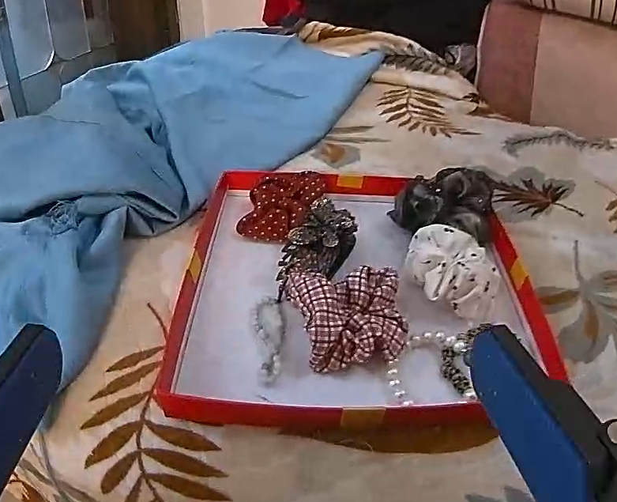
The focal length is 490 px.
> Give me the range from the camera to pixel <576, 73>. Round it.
66 cm
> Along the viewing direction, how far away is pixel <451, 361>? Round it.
32 cm
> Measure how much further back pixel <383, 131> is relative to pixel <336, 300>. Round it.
30 cm
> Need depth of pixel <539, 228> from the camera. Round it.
46 cm
